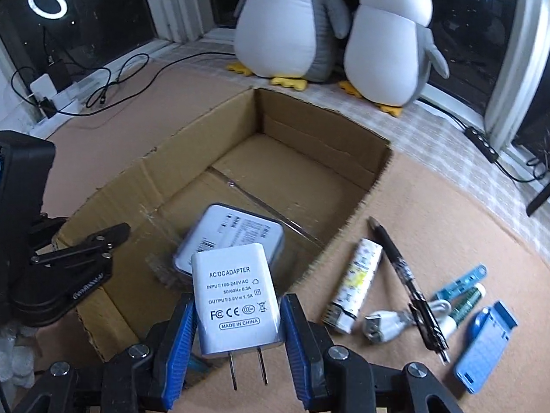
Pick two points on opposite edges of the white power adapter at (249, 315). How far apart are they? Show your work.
Real span ~ 3.2 cm
Opposite edges: (198, 323), (279, 311)
Span in the image = sqrt((279 - 198)**2 + (323 - 311)**2) = 82 px
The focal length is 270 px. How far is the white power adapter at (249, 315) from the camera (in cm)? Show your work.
Depth = focal length * real span / span in the image = 270 * 3.2 / 82 = 10.5 cm
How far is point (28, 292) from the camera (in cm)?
11.8
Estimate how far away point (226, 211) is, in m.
0.221
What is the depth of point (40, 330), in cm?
21.2
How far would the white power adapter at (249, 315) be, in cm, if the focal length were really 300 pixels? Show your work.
Depth = focal length * real span / span in the image = 300 * 3.2 / 82 = 11.7 cm
